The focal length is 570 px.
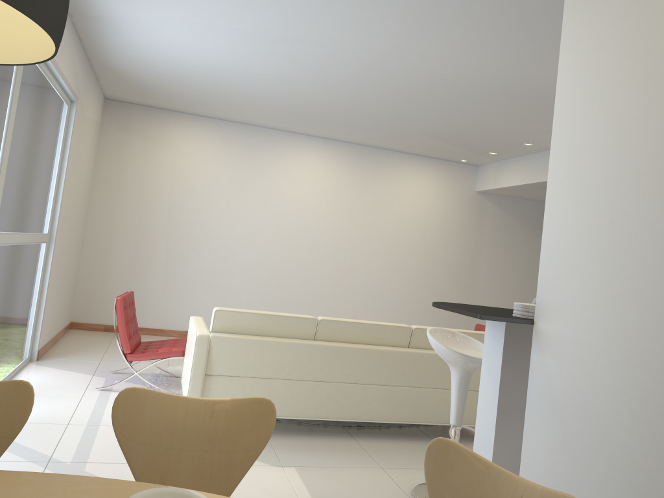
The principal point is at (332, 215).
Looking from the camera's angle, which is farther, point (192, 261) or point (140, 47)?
point (192, 261)

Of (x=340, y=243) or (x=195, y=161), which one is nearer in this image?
(x=195, y=161)

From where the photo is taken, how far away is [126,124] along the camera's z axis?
26.4 feet

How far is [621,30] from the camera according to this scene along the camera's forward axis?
2.32 m

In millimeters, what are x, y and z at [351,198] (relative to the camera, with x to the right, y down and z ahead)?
(308, -254, 8929)

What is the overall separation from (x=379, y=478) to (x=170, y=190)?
5.56 m

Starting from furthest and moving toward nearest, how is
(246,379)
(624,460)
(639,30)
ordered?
(246,379), (639,30), (624,460)

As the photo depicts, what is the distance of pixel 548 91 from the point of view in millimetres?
5441

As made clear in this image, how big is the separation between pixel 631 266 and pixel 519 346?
1.10m

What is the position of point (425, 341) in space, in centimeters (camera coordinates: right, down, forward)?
(75, 101, 461)

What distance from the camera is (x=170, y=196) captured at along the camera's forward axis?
8.17 metres

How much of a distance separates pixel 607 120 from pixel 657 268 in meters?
0.66

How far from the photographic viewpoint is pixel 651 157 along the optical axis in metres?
2.09

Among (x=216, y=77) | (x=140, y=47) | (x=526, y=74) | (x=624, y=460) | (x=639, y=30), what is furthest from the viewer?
(x=216, y=77)

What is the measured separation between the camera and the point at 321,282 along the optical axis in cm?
874

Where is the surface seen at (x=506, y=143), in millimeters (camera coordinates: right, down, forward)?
(2361, -966, 7755)

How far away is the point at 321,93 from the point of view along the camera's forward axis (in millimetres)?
6429

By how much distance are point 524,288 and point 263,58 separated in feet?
20.9

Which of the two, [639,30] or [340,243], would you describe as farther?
[340,243]

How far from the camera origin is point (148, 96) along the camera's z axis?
757 cm

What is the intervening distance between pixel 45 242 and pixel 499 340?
4559 millimetres

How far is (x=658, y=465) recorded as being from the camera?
1883 mm

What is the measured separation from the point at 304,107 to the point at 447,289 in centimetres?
402
